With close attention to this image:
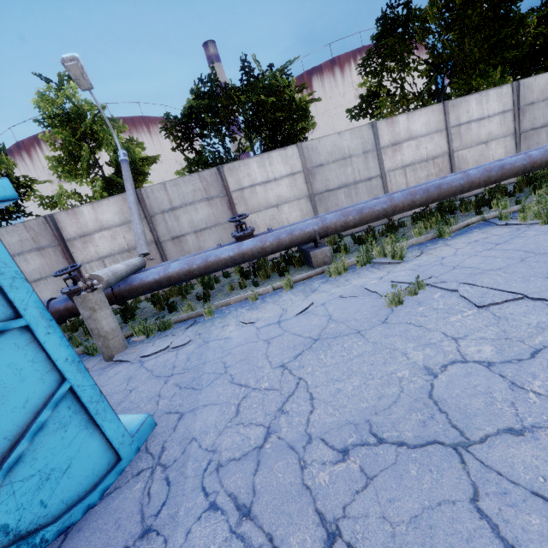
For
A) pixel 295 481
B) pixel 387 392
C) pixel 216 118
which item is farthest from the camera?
pixel 216 118

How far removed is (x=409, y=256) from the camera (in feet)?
20.7

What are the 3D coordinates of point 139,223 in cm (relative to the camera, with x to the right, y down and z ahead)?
(-423, -157, 859)

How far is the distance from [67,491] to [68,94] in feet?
55.9

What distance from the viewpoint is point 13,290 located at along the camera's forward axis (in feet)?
7.09

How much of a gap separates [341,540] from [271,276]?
6800 mm

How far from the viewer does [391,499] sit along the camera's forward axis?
1.82 m

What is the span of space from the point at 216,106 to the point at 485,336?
14.3m

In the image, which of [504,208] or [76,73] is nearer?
[504,208]

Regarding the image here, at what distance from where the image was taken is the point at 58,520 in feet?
7.05

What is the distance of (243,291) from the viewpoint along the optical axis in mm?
7539

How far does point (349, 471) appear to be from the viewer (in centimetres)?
207

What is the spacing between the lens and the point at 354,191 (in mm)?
10406

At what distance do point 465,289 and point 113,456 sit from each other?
16.1ft

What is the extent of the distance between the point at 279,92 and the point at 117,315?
38.1 ft

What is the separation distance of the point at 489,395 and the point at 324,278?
14.5ft

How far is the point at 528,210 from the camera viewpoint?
615cm

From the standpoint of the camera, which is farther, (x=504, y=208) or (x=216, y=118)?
(x=216, y=118)

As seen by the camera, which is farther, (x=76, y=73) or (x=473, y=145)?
(x=473, y=145)

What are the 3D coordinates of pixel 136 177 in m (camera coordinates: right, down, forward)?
(-6.99, -4.90, 13.94)

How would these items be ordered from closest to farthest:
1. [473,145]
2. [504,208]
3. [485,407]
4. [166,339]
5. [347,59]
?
[485,407], [166,339], [504,208], [473,145], [347,59]

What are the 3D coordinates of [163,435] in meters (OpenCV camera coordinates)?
(-1.21, 1.78, 3.02)

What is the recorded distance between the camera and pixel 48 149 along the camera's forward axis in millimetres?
61469
